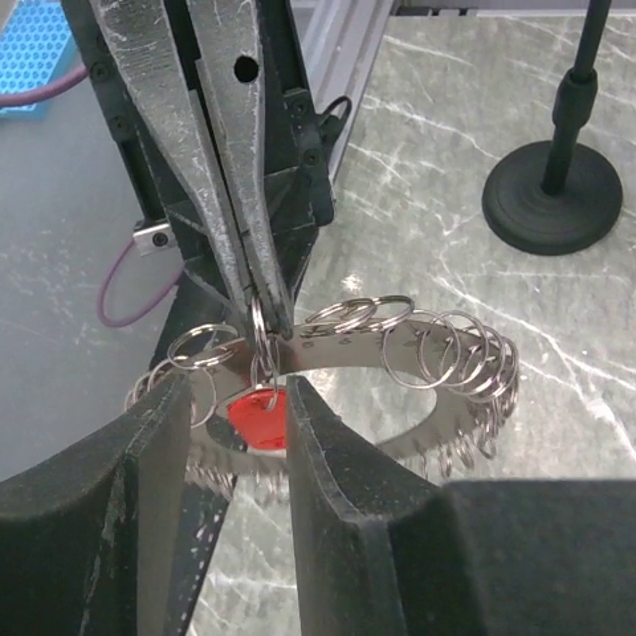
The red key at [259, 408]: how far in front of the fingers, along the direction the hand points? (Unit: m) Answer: 0.010 m
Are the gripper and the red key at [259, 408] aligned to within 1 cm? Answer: no
